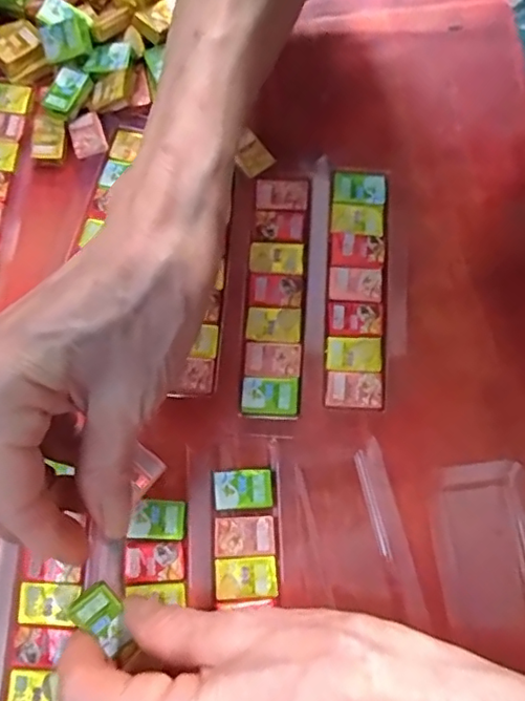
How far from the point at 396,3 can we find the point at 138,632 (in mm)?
343

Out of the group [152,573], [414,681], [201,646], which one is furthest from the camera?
[152,573]

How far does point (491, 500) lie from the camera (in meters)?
0.256

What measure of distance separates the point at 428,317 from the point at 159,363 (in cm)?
15.2

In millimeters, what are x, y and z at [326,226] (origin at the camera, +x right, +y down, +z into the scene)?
(31, -60, 289)

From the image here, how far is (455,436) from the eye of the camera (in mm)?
268

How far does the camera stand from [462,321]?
0.286m

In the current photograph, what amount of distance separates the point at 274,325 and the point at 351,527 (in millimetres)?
98

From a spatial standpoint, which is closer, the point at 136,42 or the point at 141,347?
the point at 141,347

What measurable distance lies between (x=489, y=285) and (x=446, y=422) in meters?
0.073

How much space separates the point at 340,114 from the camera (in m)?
0.319

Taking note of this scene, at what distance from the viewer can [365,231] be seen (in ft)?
0.949

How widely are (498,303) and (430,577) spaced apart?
133 mm

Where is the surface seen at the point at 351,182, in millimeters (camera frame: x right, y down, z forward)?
(44, -83, 297)

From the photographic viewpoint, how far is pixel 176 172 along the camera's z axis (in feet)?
0.626

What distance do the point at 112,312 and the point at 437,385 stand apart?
0.165 metres

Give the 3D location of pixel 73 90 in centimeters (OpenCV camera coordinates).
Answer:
(-9.6, -13.2, 30.4)

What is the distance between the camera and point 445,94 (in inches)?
12.76

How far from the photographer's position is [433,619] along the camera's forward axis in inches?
9.72

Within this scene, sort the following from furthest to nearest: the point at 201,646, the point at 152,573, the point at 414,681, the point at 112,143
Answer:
the point at 112,143 > the point at 152,573 > the point at 201,646 > the point at 414,681

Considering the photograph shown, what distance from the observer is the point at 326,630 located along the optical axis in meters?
0.175

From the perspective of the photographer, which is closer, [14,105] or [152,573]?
[152,573]

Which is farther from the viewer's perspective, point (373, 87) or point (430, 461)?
point (373, 87)
